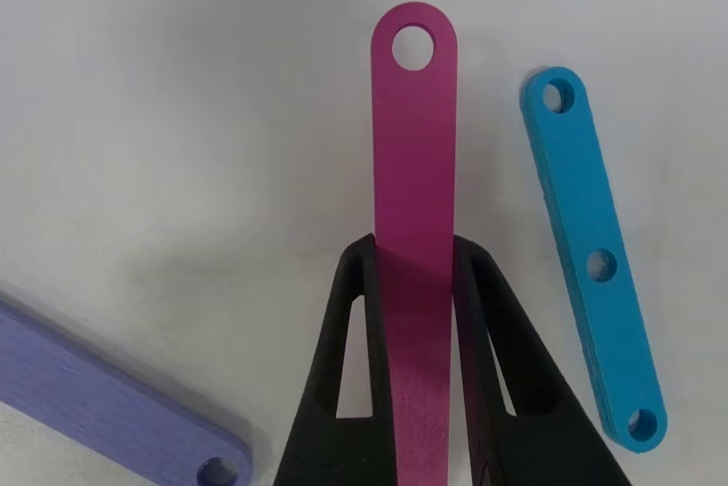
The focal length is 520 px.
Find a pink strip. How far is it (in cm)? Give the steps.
Location: (414, 150)
Opposite edges: (377, 254), (452, 254)
Size in the image = 452 - 377 = 75 px
True size ~ 1.7 cm
Depth = focal length * true size / size in the image = 520 * 1.7 / 75 = 11.8 cm
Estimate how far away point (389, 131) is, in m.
0.106
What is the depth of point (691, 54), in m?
0.166
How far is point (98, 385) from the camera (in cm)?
12.6
